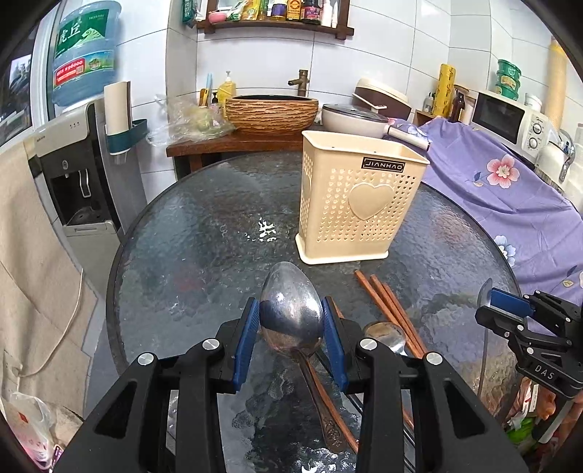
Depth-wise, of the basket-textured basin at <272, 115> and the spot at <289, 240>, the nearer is the spot at <289, 240>.
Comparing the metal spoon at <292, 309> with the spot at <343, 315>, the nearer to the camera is the metal spoon at <292, 309>.
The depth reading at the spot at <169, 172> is 31.1 inches.
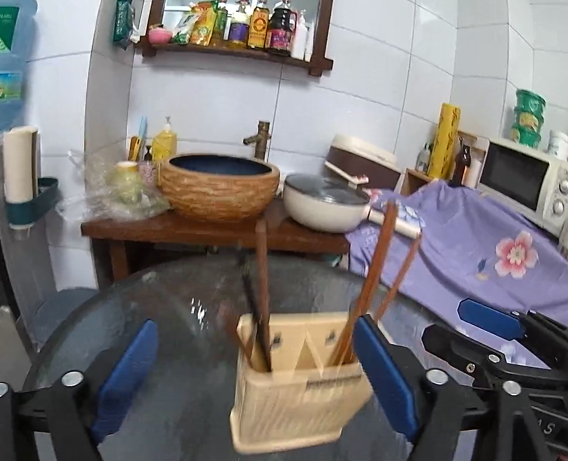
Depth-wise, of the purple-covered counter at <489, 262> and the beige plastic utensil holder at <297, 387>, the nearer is the beige plastic utensil holder.
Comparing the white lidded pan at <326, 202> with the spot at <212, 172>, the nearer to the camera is the white lidded pan at <326, 202>.
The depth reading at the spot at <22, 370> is 21.6 inches.
